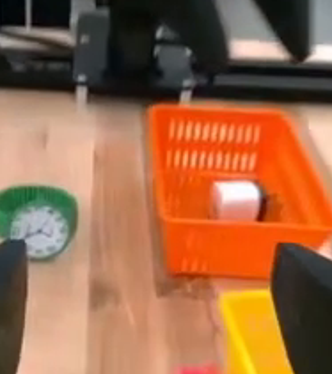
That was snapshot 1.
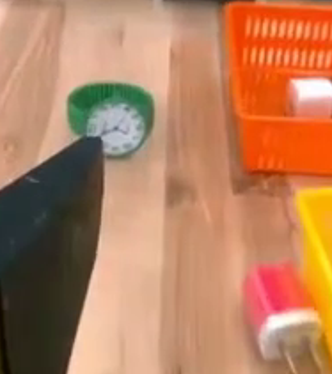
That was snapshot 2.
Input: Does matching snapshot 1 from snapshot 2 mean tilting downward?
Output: no
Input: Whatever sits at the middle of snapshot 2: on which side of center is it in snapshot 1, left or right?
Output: left
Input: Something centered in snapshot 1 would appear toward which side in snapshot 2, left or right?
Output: right
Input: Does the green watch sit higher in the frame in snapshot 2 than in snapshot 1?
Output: yes
